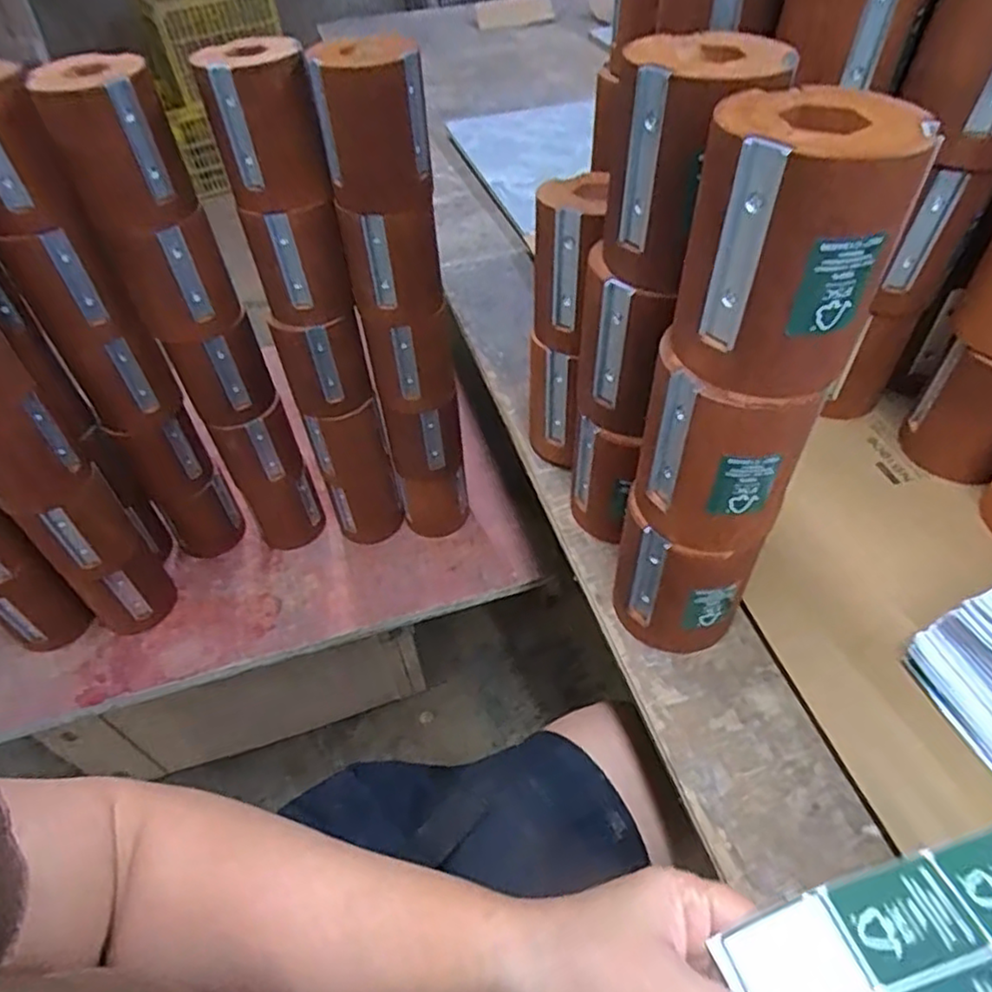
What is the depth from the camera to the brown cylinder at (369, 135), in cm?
51.4
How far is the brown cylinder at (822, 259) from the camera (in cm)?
27.9
